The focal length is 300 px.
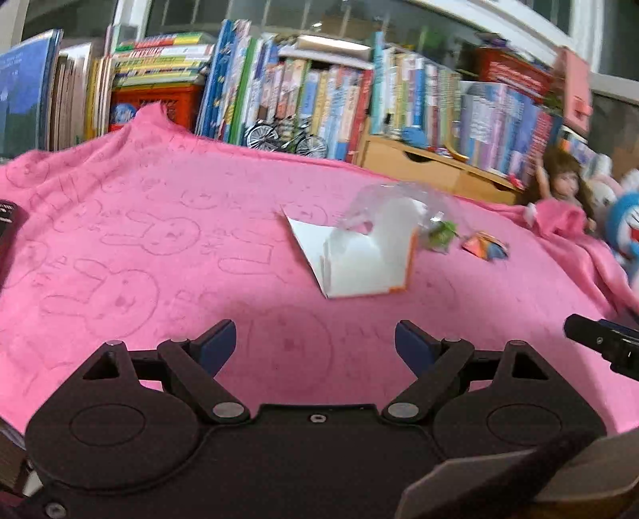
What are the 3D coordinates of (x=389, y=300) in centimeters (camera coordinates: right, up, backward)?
(6.5, -4.3, -26.3)

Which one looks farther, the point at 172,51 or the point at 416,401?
the point at 172,51

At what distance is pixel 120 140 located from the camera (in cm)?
41.4

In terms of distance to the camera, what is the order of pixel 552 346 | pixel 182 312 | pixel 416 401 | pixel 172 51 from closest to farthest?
pixel 416 401
pixel 182 312
pixel 552 346
pixel 172 51

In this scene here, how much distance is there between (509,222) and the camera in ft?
1.89

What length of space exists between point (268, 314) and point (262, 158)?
0.40 metres

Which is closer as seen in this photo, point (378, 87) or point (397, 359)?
point (397, 359)

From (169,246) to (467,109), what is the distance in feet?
2.18

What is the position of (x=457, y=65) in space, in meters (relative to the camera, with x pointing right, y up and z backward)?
(0.430, 0.579, -0.716)

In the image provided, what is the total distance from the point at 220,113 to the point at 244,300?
49.2 cm

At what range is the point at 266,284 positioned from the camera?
24.8cm

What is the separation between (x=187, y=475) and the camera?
3.8 centimetres

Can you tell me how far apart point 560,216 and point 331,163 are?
0.51m

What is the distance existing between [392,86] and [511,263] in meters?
0.45

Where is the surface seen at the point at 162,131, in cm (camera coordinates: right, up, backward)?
(-30.6, 24.0, -49.9)

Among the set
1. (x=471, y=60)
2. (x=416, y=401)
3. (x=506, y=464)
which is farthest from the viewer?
(x=471, y=60)

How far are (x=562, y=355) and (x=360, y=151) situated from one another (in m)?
0.54

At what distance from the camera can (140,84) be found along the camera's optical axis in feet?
1.57

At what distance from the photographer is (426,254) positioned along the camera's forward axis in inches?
13.87

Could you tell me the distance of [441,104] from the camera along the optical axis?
599 millimetres

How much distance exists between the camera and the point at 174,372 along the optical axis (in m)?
0.07

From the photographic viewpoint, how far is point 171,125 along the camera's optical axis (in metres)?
0.51

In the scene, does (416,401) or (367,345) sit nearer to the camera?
(416,401)
